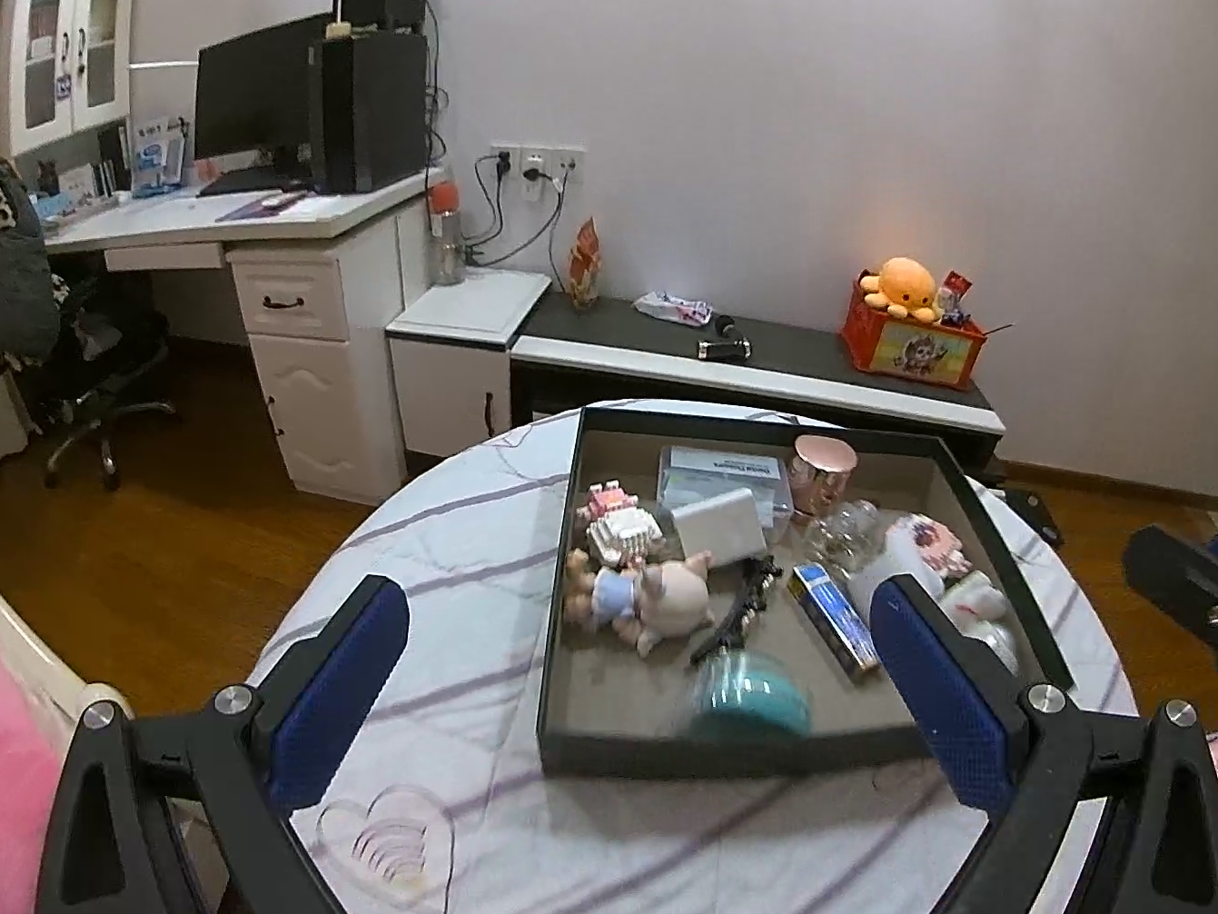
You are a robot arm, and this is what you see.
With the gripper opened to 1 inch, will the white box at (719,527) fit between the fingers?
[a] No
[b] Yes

[a]

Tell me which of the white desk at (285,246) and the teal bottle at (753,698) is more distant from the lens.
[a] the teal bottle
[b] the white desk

[b]

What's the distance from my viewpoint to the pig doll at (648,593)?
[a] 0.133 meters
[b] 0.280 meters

[b]

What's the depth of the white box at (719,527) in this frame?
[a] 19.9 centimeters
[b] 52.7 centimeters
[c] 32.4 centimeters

[c]

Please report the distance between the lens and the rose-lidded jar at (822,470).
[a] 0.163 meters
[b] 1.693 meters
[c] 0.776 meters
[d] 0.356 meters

[d]

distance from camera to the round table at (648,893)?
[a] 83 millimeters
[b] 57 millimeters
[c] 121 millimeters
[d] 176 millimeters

[d]

